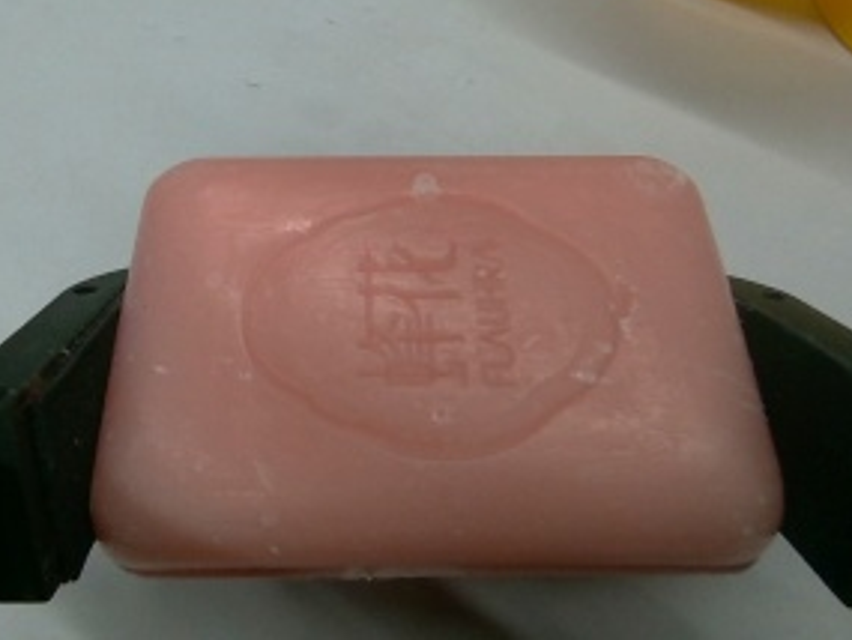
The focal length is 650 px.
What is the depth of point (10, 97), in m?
0.154
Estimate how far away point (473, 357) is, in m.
0.070
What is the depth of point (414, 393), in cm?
6.9
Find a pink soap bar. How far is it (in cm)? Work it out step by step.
Location: (434, 363)
Endpoints: (115, 367), (748, 367)
Size in the image = 748 - 115 = 633 px
True size ~ 7.1 cm
Depth = focal length * true size / size in the image = 650 * 7.1 / 633 = 7.3 cm
